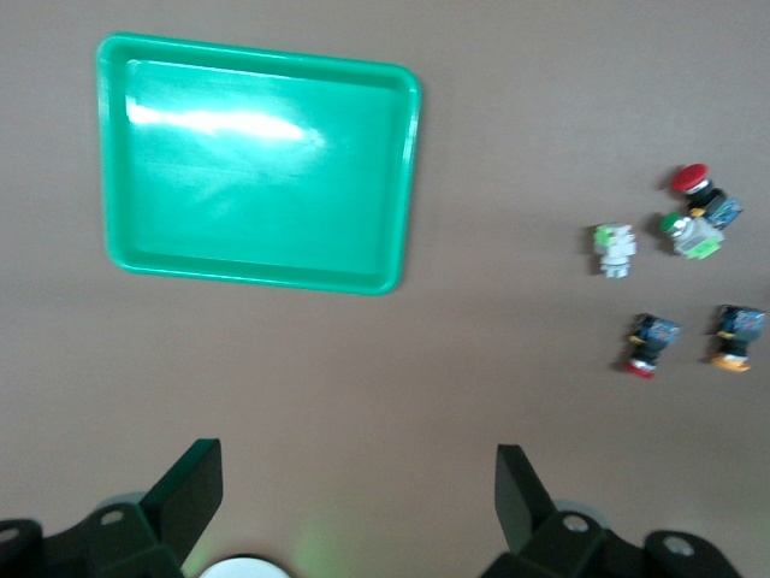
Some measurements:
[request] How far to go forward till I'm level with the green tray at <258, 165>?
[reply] 38.4cm
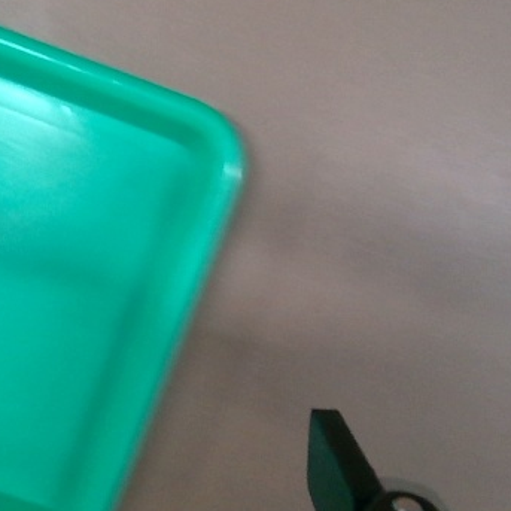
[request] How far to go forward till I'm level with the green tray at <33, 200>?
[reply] 12.7cm
